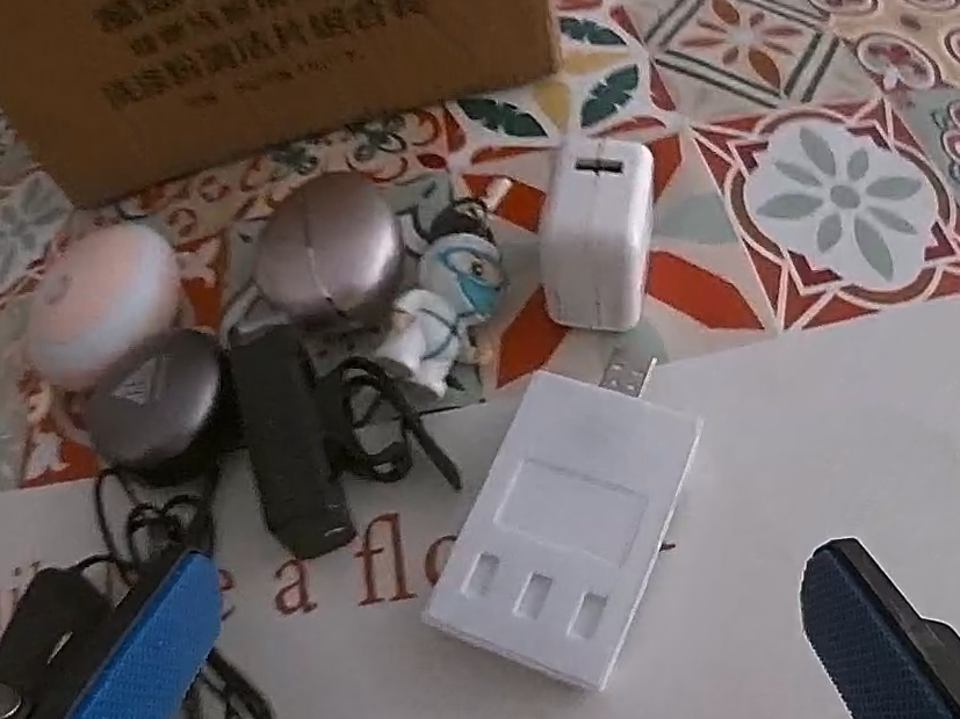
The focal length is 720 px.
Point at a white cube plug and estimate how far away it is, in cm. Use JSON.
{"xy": [598, 237], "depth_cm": 18.5}
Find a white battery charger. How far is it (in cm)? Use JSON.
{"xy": [569, 532], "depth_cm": 17.4}
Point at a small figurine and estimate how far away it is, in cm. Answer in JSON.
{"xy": [453, 300], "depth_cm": 20.9}
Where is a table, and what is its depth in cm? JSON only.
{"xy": [906, 428], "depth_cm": 18.8}
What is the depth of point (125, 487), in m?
0.212
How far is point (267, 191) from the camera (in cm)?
27.7
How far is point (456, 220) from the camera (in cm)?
24.6
